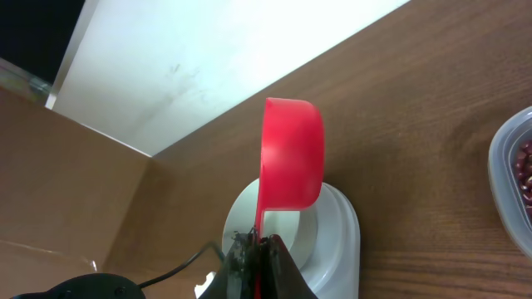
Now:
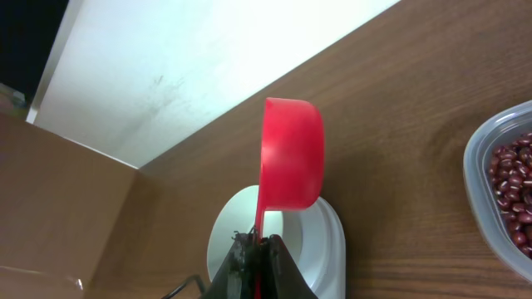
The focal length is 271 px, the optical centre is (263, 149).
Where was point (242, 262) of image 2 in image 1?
on the gripper
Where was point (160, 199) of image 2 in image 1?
[173, 187]
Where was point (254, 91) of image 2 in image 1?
[269, 82]
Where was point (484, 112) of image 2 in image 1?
[510, 107]
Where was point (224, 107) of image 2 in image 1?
[239, 98]
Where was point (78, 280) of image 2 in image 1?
[92, 261]
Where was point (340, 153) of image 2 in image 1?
[356, 145]
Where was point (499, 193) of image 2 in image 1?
[525, 187]
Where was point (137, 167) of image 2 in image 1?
[150, 155]
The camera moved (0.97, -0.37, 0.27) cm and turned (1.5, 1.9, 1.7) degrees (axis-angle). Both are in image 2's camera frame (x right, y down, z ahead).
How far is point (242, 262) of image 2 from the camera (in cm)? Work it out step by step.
Same point in image 1: it moves with the camera, so can't triangulate
Estimated depth ≈ 7.0 cm
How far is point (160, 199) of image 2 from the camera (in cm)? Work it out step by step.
Same point in image 1: (173, 187)
Lens distortion: small
With the camera's turn undone = (173, 187) rotated by (-1.5, -1.9, -1.7) degrees = (164, 198)
Shift in x = 164 − 160 = 4 px, too small to triangulate
Estimated depth ≈ 73.5 cm
